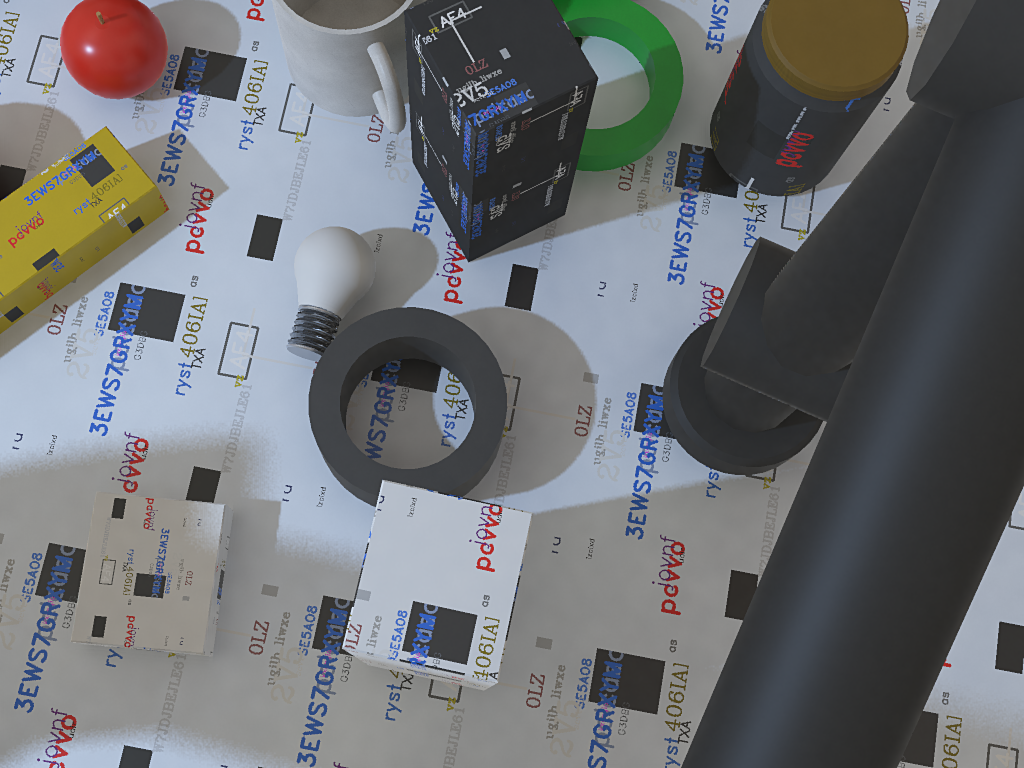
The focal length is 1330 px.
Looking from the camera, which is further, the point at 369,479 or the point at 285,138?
the point at 285,138

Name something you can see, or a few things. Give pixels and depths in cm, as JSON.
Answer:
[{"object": "jar", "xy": [805, 89], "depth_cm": 70.0}, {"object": "box", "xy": [438, 586], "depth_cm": 56.4}]

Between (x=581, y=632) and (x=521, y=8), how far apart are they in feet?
1.14

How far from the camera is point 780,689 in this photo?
0.35 meters

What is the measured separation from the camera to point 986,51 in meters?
0.32

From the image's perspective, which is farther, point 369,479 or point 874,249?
point 369,479

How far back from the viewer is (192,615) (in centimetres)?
72.4

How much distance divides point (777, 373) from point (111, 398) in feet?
1.28

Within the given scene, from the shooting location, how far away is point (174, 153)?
2.685ft

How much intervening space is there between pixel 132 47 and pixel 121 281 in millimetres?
138

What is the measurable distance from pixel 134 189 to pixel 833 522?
542mm

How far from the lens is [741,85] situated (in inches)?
29.50

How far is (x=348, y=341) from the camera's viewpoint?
0.74 m

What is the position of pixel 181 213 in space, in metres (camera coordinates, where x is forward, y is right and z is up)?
(0.809, -0.202, 0.104)

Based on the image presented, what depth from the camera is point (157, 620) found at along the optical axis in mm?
722

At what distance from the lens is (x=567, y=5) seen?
0.83 m

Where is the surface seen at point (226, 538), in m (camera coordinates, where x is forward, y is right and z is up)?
(0.752, -0.162, -0.088)

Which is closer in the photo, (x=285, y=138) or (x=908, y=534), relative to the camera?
(x=908, y=534)
